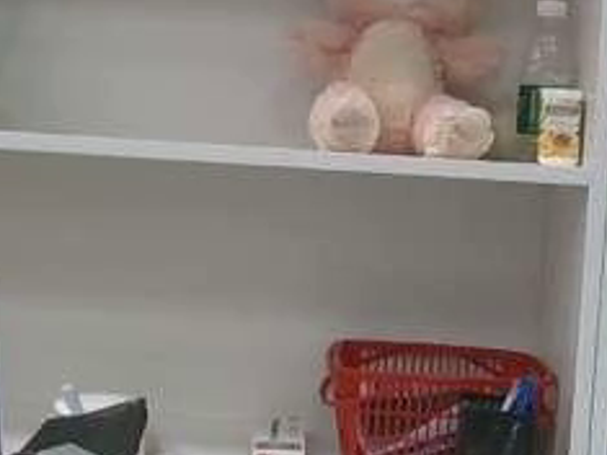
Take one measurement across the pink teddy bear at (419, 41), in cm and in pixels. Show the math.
Real span: about 22.1 cm
Edge pixels: (298, 35), (496, 45)
Apparent span = sqrt((496 - 298)^2 + (45 - 35)^2) = 198 px
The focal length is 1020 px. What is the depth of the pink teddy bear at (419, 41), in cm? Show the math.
Depth = focal length * real span / apparent span = 1020 * 22.1 / 198 = 113.8 cm
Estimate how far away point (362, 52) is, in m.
1.124
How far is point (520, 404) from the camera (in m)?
1.002
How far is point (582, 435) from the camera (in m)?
1.009
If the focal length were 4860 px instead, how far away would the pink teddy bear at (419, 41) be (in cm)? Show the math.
Depth = focal length * real span / apparent span = 4860 * 22.1 / 198 = 542.5 cm
